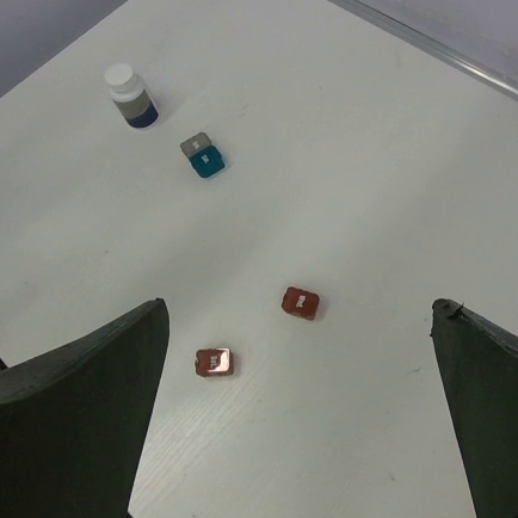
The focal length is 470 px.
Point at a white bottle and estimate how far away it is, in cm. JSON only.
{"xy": [129, 92], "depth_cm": 61.2}
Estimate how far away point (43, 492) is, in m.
0.077
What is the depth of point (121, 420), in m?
0.110
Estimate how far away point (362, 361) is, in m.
0.519
